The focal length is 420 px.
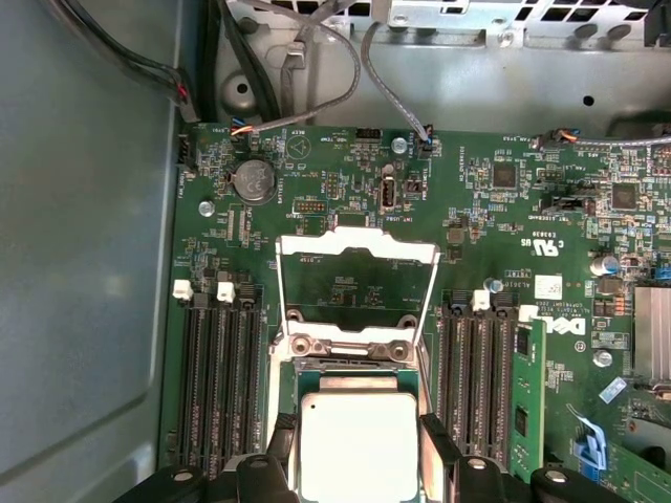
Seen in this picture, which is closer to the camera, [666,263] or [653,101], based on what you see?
[666,263]

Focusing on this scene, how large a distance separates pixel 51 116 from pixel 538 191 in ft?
0.660

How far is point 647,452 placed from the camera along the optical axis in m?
0.163

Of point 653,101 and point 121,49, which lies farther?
point 653,101

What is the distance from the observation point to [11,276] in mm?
112

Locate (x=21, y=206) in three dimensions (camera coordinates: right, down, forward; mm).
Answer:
(-88, -14, 115)

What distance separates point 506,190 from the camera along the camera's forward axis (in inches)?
7.97

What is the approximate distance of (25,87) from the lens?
0.114 m

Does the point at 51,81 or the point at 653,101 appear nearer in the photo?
the point at 51,81

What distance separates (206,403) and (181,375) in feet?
0.059

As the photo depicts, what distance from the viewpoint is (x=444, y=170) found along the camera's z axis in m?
0.204

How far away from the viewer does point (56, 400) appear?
0.132 meters

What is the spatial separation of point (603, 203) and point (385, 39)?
0.466ft

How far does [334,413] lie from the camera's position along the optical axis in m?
0.141

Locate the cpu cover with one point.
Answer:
(356,246)

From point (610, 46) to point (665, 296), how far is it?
0.135 metres

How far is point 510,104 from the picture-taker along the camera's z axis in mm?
220

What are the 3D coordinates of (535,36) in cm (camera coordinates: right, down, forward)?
(10.8, -11.9, 22.1)
